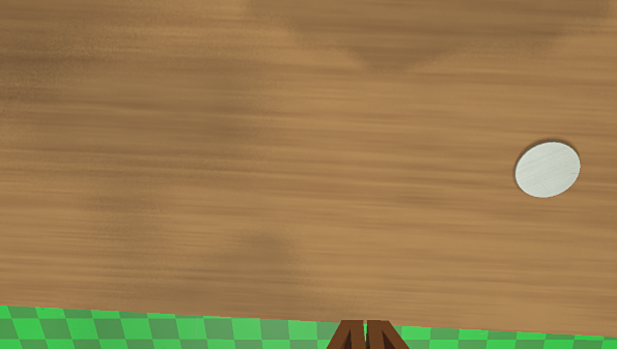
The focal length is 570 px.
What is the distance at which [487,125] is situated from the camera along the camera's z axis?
0.199 metres

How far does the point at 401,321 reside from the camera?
0.804 ft

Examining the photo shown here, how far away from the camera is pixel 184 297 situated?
0.801ft

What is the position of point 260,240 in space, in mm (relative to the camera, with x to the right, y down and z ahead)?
(-19, 26, 228)

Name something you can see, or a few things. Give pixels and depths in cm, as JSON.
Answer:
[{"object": "coin", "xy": [547, 168], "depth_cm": 20.4}]

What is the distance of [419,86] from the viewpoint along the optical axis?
19.4cm

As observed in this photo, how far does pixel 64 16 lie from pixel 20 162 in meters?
0.062

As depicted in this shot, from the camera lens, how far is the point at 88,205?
0.733ft

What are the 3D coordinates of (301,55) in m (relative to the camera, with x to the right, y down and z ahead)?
(-0.002, -0.040, 0.190)

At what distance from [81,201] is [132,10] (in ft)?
0.264

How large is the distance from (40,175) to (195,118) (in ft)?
0.218

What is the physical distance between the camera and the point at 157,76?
0.196m

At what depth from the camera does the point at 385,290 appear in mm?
237

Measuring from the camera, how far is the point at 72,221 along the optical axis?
22.7 centimetres
